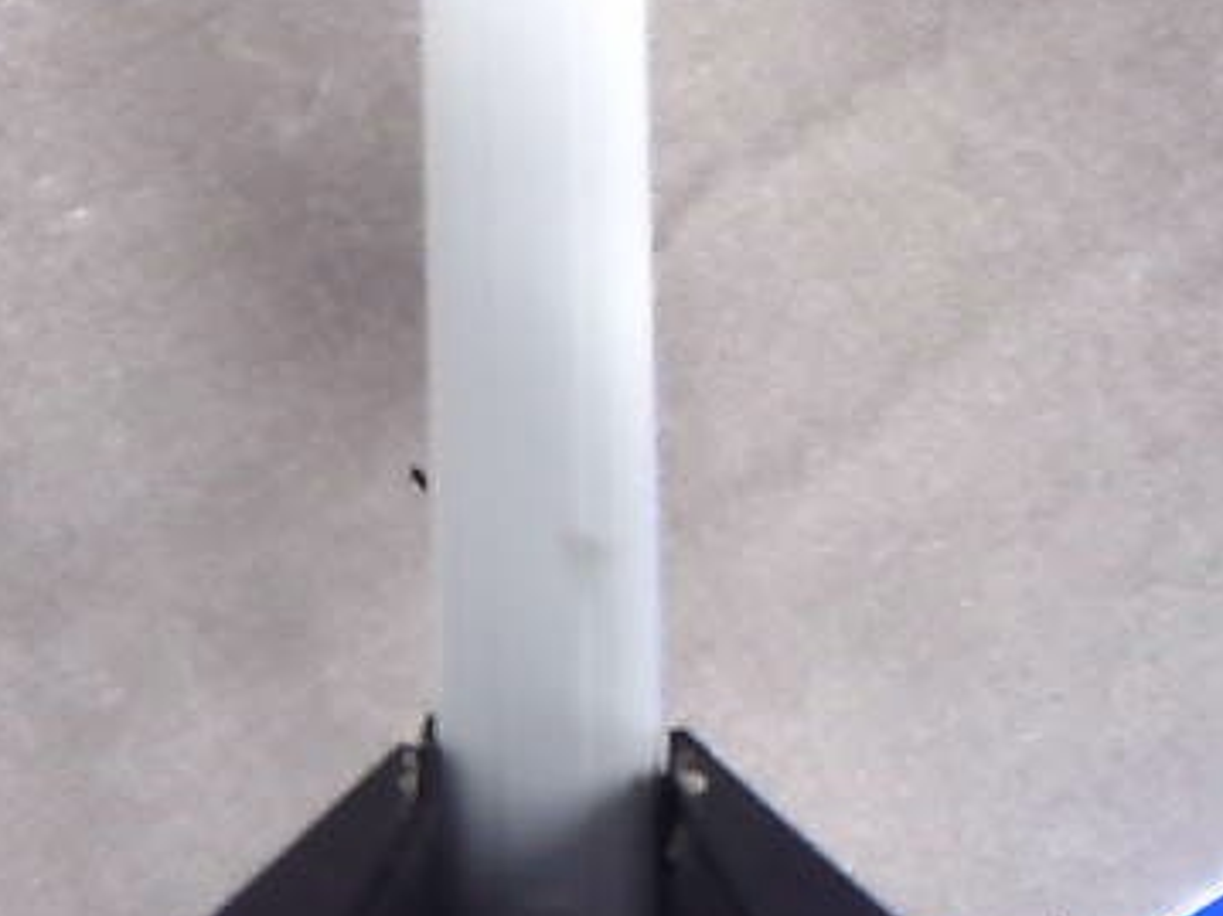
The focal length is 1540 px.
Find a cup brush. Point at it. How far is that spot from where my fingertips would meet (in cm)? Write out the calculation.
Where the fingertips would meet: pixel (562, 843), depth ≈ 12.3 cm
Cup brush: pixel (536, 332), depth ≈ 11.4 cm
Ahead = object depth − fingertip depth = 11.4 − 12.3 = -0.9 cm
Right of the fingertips ≈ -0.2 cm
Down from the fingertips ≈ -4.0 cm
Straight-line distance = √(ahead² + right² + down²) = √((-0.9)² + (-0.2)² + (-4.0)²) = 4.1 cm
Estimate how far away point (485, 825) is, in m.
0.115
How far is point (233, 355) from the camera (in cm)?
33.1
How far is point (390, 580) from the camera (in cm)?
32.0
